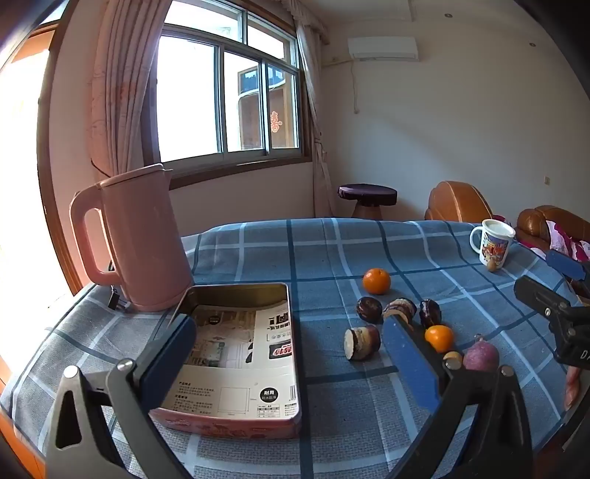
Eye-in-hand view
<question>Tell me how far into the scene the spot at pixel <339, 441> sits, measured from the camera. Measure in metres. No need to be exact.</question>
<answer>The distance from the camera to the spot at pixel <339, 441> comes out to 0.15 m.</answer>
<question>Is the spot at pixel <324, 251> or is the spot at pixel <330, 110> the farther one from the camera?</question>
<answer>Comparing the spot at pixel <324, 251> with the spot at pixel <330, 110>, the object at greater depth is the spot at pixel <330, 110>.</answer>
<question>Along the viewing direction, how far away is the spot at pixel <156, 210> in metres? No need to be exact.</question>
<answer>The picture puts the spot at pixel <156, 210> at a depth of 0.30 m.</answer>
<question>does the spot at pixel <215, 229> sit further than 0.23 m away from the lens
Reply YES or NO.</question>
<answer>YES</answer>
<question>Less than 0.2 m from the camera: is that where the spot at pixel <434, 283> is? Reply YES or NO.</question>
<answer>NO</answer>
<question>Guess how far the spot at pixel <390, 89> is from the lens. Measure in metres. No need to be exact.</question>
<answer>The camera sees the spot at pixel <390, 89> at a depth of 1.83 m.</answer>
<question>Measure how far the spot at pixel <156, 210> and the spot at pixel <339, 441> are from each other. Measure in metres. No need to be exact.</question>
<answer>The segment joining the spot at pixel <156, 210> and the spot at pixel <339, 441> has a length of 0.38 m.</answer>
<question>Tell me how far it is between the spot at pixel <390, 89> and the spot at pixel <324, 251>. Measure in metres. No need to be exact.</question>
<answer>The distance of the spot at pixel <390, 89> from the spot at pixel <324, 251> is about 2.50 m.</answer>
